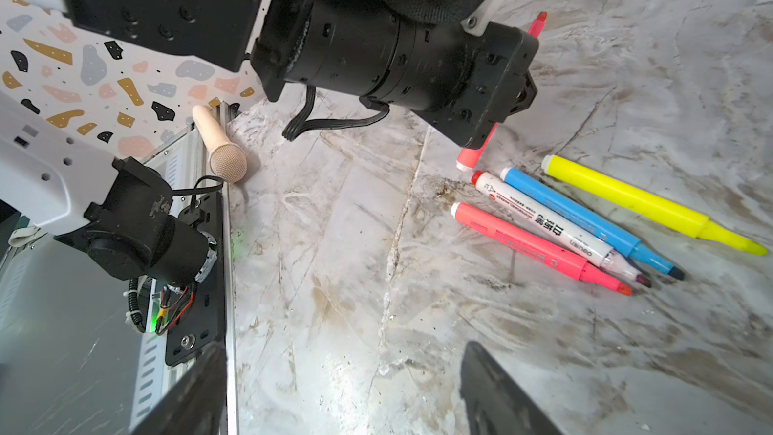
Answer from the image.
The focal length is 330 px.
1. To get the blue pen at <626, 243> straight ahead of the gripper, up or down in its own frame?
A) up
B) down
B
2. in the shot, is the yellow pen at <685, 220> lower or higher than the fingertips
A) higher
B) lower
A
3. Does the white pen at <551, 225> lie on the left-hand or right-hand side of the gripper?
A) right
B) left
A
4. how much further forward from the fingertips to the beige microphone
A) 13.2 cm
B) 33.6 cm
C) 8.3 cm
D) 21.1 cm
B
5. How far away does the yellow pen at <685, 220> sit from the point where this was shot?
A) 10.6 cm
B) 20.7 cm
B
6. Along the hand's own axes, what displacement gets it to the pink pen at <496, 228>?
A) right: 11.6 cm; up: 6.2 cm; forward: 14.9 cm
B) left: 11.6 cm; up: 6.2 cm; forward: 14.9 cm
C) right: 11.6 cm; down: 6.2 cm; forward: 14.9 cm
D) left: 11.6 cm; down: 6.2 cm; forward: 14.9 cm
C
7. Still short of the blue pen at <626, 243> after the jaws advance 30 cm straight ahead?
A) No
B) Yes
A
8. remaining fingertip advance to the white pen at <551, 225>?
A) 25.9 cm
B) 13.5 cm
B
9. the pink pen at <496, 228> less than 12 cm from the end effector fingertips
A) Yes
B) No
B
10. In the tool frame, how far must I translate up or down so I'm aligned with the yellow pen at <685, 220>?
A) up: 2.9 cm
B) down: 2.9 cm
B
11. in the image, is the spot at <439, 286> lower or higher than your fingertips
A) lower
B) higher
B
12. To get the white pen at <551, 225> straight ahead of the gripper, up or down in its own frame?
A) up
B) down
B
